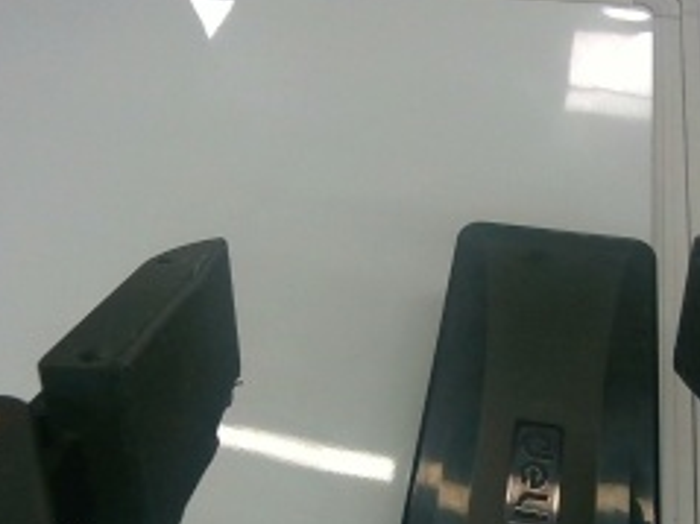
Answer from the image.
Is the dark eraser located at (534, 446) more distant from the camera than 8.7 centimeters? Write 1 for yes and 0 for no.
1
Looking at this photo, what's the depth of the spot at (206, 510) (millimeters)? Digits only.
164
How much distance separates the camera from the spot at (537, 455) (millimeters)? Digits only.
126
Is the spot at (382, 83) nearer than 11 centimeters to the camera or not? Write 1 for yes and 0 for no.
0
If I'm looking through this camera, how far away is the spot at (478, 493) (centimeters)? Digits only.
12.3
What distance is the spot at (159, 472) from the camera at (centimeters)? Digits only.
7.7
